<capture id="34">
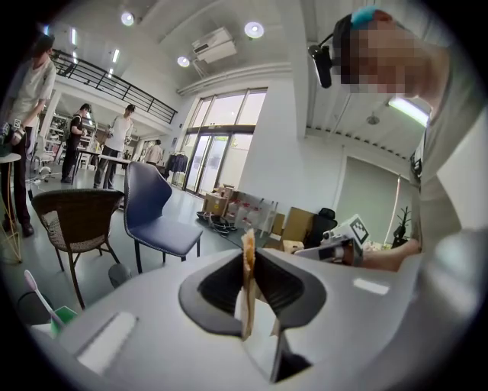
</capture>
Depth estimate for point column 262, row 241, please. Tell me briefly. It's about 198 centimeters away.
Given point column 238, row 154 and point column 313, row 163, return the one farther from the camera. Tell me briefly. I think point column 238, row 154.
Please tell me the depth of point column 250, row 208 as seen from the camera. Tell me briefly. Point column 250, row 208 sits about 236 centimeters away.
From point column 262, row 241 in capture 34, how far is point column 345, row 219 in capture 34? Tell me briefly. Straight line: 197 centimeters.
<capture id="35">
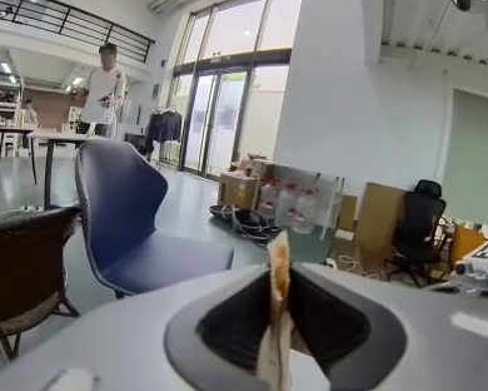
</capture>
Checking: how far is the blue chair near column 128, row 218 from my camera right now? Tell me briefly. I'd say 66 centimeters.
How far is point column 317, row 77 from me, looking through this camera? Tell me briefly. It's roughly 227 centimeters from the lens.
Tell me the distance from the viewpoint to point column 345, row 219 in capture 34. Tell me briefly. Approximately 208 centimeters.
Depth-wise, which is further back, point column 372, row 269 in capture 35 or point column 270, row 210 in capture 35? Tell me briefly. Point column 270, row 210 in capture 35 is further.
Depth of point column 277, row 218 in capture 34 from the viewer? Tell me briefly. Roughly 258 centimeters from the viewpoint.
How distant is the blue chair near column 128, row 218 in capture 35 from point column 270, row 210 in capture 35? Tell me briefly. The distance is about 190 centimeters.
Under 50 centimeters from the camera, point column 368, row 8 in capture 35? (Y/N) N
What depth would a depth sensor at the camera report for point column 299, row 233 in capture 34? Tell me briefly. 233 centimeters from the camera.
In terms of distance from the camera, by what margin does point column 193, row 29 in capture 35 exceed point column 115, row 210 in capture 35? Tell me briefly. Approximately 336 centimeters.
